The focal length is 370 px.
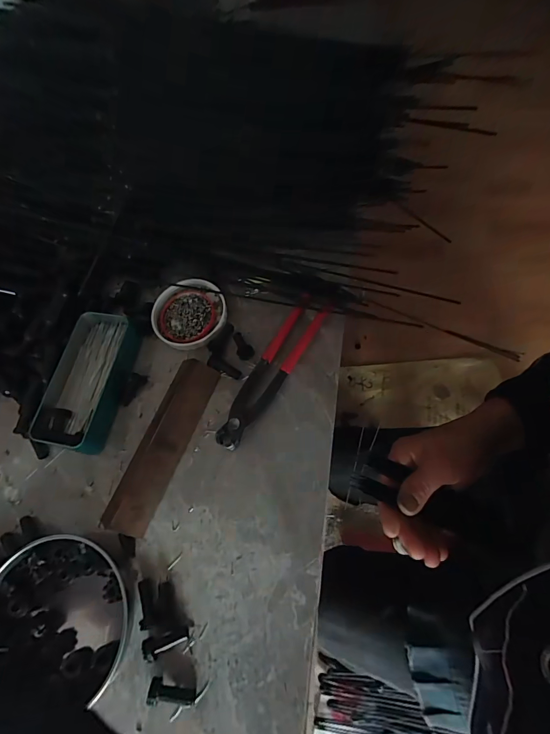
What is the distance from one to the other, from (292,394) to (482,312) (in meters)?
1.284

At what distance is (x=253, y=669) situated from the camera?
313mm

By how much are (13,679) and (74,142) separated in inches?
22.92

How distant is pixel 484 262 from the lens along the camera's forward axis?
1.459 m

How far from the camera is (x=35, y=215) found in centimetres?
48.9

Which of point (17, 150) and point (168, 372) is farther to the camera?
point (17, 150)

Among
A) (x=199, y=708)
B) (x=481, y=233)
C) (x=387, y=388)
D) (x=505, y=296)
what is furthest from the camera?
(x=481, y=233)

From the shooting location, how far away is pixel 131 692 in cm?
31.4

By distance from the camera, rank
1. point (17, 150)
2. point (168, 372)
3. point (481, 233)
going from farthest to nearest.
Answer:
point (481, 233) → point (17, 150) → point (168, 372)

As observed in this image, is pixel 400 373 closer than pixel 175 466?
No

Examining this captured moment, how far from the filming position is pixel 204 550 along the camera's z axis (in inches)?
13.87

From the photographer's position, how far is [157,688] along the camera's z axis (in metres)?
0.306

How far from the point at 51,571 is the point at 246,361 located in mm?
273

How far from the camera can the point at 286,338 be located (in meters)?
0.423

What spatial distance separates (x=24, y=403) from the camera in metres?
0.417

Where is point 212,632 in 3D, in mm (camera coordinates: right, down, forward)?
(-54, 231, 325)

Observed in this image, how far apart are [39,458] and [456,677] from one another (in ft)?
1.762

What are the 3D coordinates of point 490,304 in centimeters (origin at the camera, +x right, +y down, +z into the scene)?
(82.2, -23.8, 142.0)

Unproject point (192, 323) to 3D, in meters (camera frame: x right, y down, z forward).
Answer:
(-0.097, -0.052, 0.440)

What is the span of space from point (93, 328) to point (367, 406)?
0.929 m

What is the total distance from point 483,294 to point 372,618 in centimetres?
131.5

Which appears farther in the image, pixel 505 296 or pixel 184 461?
pixel 505 296

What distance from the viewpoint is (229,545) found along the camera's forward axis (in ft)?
1.151
